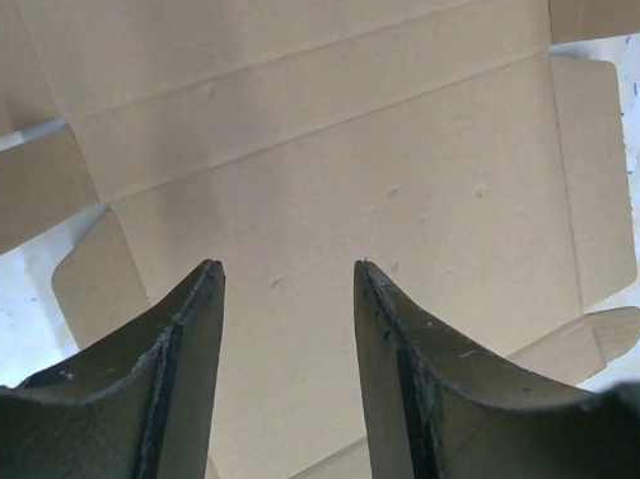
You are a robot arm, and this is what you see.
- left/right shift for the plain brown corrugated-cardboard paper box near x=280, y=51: 0.3 cm left
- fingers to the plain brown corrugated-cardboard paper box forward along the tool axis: 8.1 cm
